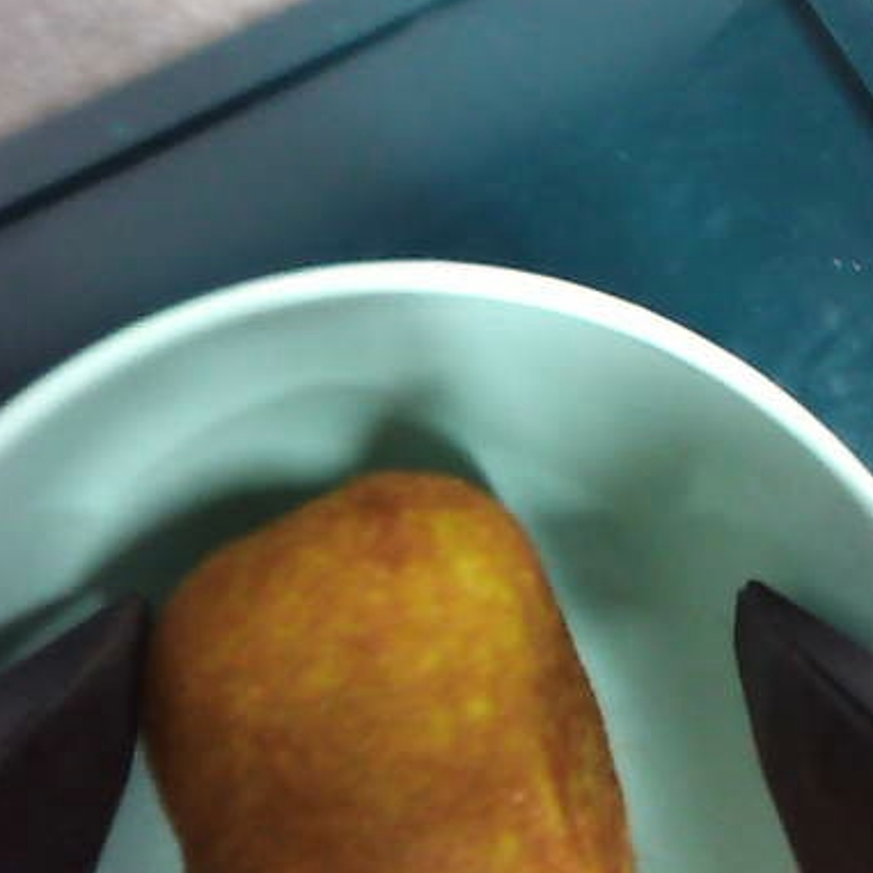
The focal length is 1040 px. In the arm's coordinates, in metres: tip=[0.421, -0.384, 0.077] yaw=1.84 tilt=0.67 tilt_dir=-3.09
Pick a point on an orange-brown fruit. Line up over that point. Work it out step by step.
Orange-brown fruit: pixel (386, 700)
Where the gripper would land: (456, 618)
Error right in the picture ≈ -0.010 m
Error up in the picture ≈ -0.009 m
Picture right, in the arm's axes = (cos(yaw), sin(yaw)) = (cos(1.84), sin(1.84)) = (-0.266, 0.964)
Picture up, in the arm's axes = (-sin(yaw), cos(yaw)) = (-0.964, -0.266)
Move = error right × picture right + error up × picture up = -0.010 × (-0.266, 0.964) + (-0.009) × (-0.964, -0.266) = (0.011, -0.007) m
New position = tip + move = (0.421, -0.384) + (0.011, -0.007) = (0.432, -0.391) m
Distance to move = √(0.011² + (-0.007)²) = 0.013 m
Lined up to begin with (within 0.02 m)? 0.013 < 0.02, so yes
